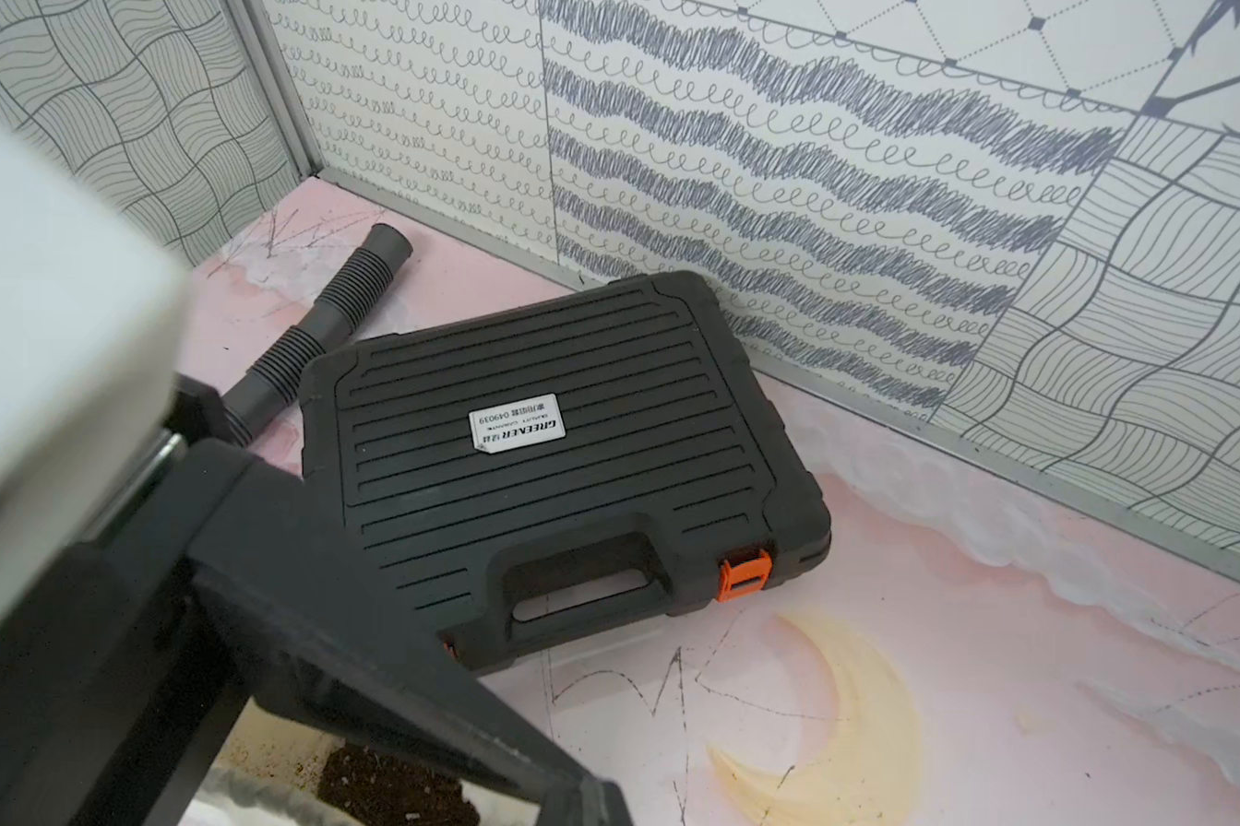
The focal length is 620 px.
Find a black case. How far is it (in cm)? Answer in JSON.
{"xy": [673, 485], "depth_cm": 44.9}
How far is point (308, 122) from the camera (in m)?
0.79
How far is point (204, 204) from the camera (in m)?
0.75
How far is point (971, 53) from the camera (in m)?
0.37
